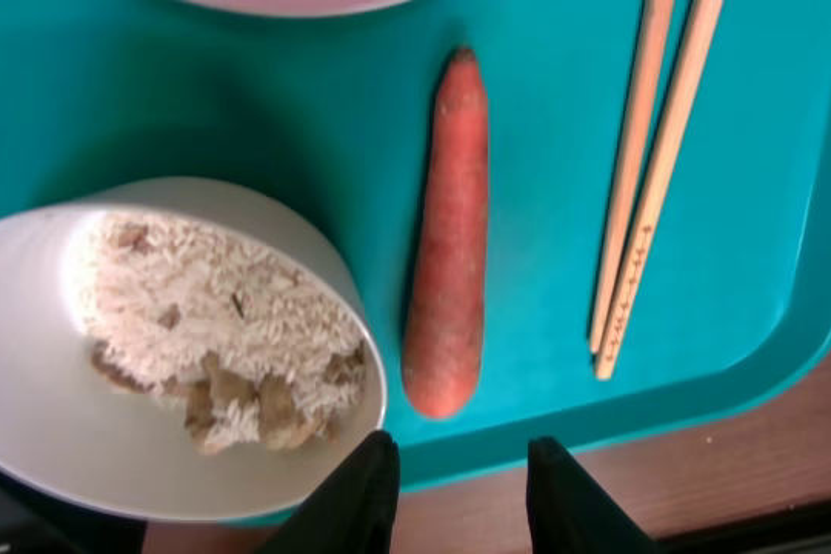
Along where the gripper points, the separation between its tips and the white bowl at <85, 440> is 5.3 centimetres.
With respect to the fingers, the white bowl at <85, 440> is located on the left.
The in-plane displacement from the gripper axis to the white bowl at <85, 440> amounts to 12.6 centimetres to the left and 4.9 centimetres down.
